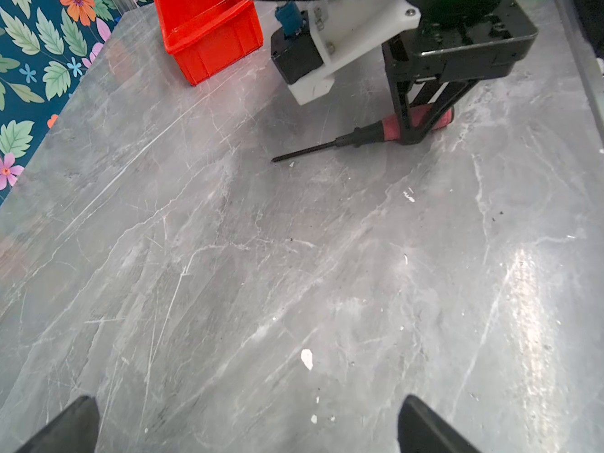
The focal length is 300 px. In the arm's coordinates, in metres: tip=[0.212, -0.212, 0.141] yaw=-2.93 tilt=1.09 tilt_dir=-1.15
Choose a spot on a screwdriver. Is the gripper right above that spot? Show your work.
Screwdriver: pixel (359, 137)
Going straight down, the gripper lands at: (333, 429)
Gap right in the image ≈ 0.059 m
Gap up in the image ≈ 0.216 m
Image right, in the arm's axes = (cos(yaw), sin(yaw)) = (cos(-2.93), sin(-2.93)) = (-0.978, -0.210)
Image up, in the arm's axes = (-sin(yaw), cos(yaw)) = (0.210, -0.978)
Move = gap right × image right + gap up × image up = 0.059 × (-0.978, -0.210) + 0.216 × (0.210, -0.978) = (-0.012, -0.224) m
Target = tip + move = (0.212, -0.212) + (-0.012, -0.224) = (0.200, -0.436) m
Length of the move = √((-0.012)² + (-0.224)²) = 0.224 m
Lined up (within 0.02 m)? 0.224 ≥ 0.02, so no
